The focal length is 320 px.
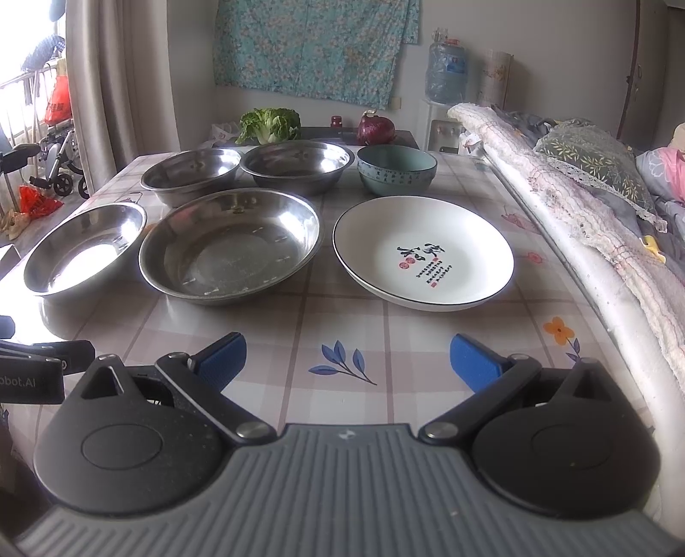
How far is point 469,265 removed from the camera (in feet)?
1.06

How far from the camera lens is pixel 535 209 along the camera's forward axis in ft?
1.49

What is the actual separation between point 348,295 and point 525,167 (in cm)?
42.6

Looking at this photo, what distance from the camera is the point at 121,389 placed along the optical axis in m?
0.06

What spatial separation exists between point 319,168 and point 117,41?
5.205 feet

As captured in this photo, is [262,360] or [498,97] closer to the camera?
[262,360]

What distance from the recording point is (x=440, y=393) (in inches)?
8.44

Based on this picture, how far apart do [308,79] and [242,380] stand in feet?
7.05

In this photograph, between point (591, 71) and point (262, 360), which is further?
point (591, 71)

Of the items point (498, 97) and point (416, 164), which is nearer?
point (416, 164)

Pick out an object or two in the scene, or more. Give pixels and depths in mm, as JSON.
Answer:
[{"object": "red onion", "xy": [376, 127], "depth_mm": 737}, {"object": "white plate", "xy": [424, 252], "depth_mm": 338}]

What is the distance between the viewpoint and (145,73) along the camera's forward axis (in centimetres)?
132.4

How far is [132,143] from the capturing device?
1.40 meters

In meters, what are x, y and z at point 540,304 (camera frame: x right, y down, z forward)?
(0.200, 0.047, 0.287)

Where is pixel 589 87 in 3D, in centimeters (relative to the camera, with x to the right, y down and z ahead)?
(183.0, -130.5, 162.7)

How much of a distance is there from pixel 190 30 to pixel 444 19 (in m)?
1.61

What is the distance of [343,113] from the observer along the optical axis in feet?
6.81

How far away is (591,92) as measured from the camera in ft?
5.40
